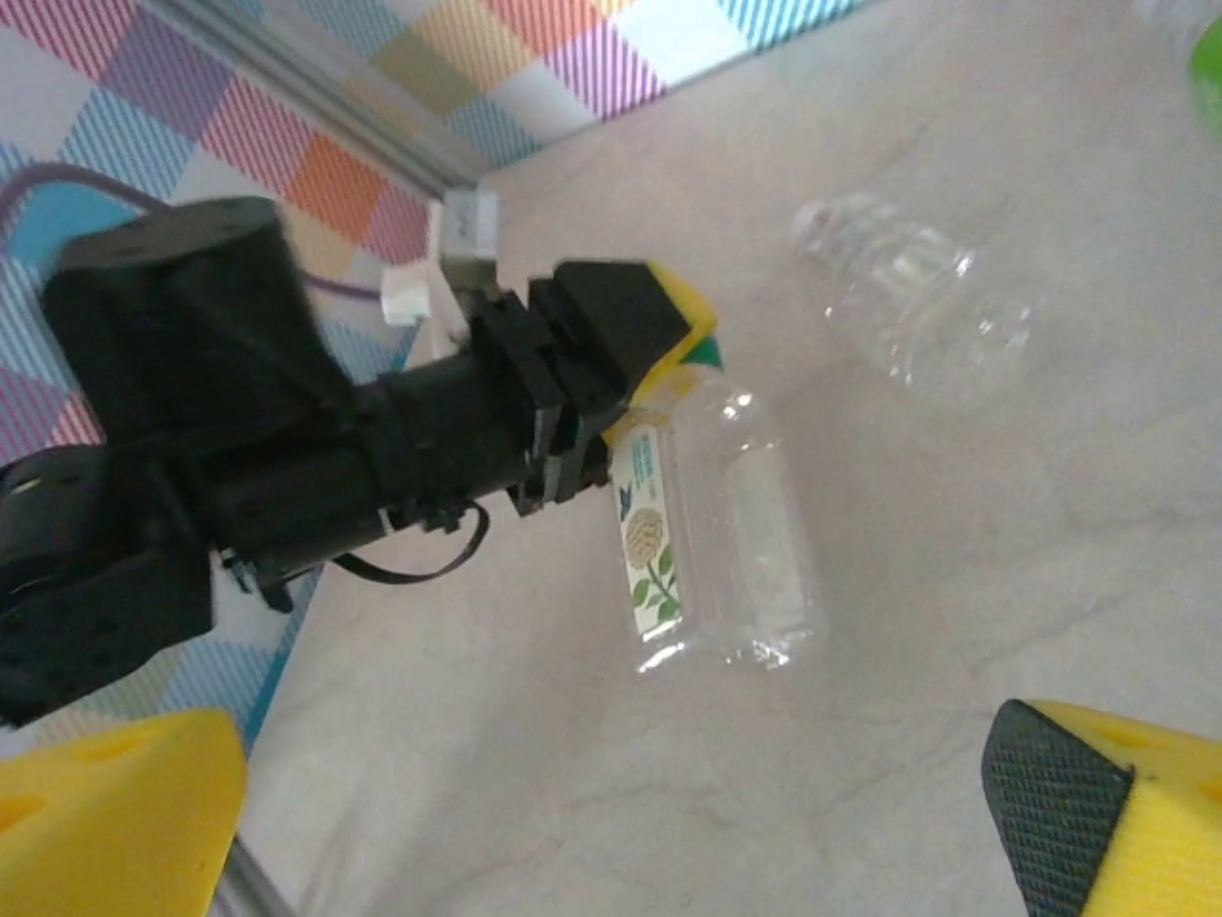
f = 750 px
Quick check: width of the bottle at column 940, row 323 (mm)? 71 mm
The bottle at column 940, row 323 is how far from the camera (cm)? 36.3 cm
